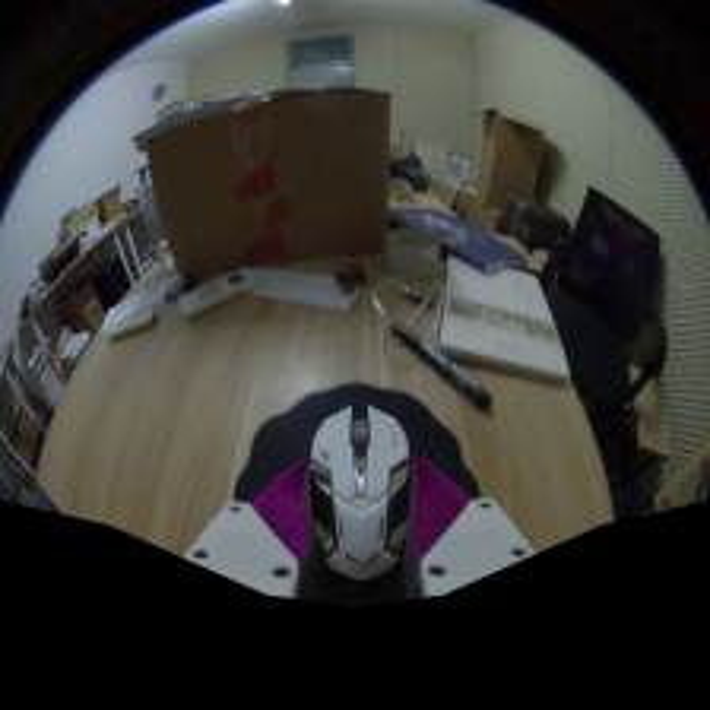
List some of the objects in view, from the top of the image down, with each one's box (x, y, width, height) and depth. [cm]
cardboard box: [146, 89, 244, 190], 35.7 cm
cardboard box: [456, 187, 45, 48], 191.7 cm
blue book: [390, 209, 136, 64], 48.3 cm
white book: [441, 257, 130, 123], 32.9 cm
white remote control: [178, 269, 76, 51], 39.6 cm
white paper sheet: [250, 269, 108, 42], 42.7 cm
white paper sheet: [101, 279, 73, 54], 44.0 cm
black pen: [393, 326, 98, 83], 27.3 cm

